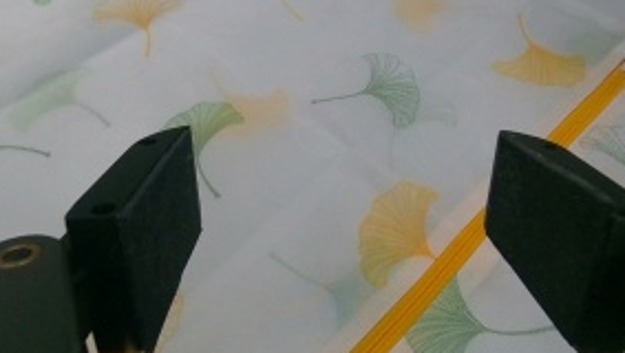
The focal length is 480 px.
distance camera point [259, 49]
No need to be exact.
It's 296 mm away.
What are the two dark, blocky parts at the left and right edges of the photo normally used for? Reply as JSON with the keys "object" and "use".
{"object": "gripper fingers", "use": "grasping and holding things"}
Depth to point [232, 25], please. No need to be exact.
Around 310 mm.
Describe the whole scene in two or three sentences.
A pale, slightly creased surface with a pattern of yellow and green fan-shaped leaves fills the view. A bright yellow strip runs diagonally across the right side. Dark gripper fingers reach in from the left and right edges, with nothing held between them.
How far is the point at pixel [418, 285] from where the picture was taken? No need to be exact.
207 mm from the camera.
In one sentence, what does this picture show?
Two dark gripper fingers are held over a white sheet-like surface printed with green and yellow ginkgo leaves and crossed by a yellow strip.
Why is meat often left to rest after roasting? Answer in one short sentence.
Resting helps the meat keep more of its juices when it is cut.
